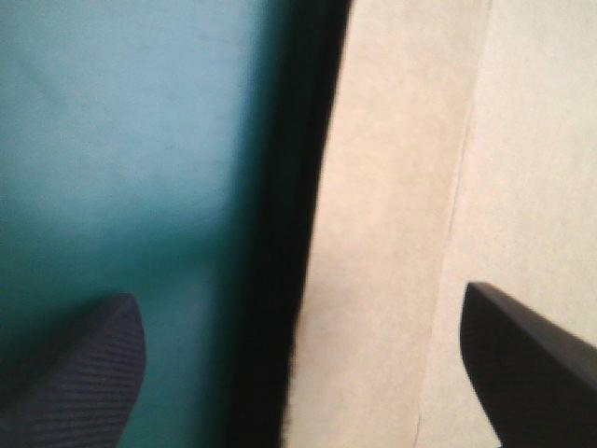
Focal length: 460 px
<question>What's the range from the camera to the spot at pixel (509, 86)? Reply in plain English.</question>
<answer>The distance from the camera to the spot at pixel (509, 86) is 8.7 in.</answer>
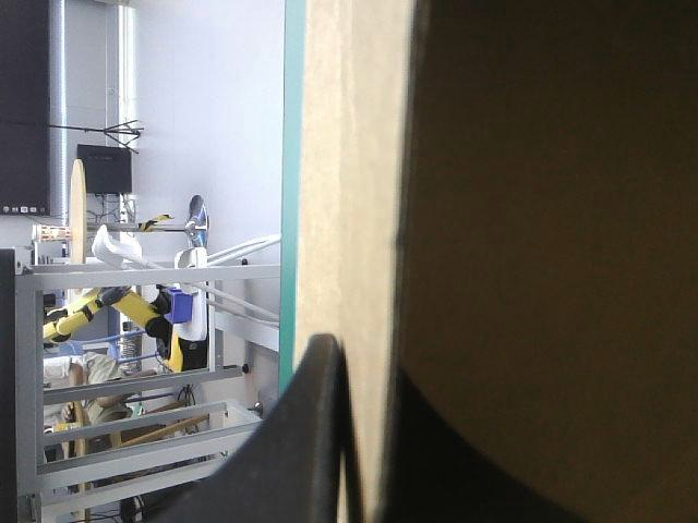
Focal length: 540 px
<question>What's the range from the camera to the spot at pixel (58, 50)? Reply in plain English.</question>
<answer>The distance from the camera to the spot at pixel (58, 50) is 156.2 in.</answer>
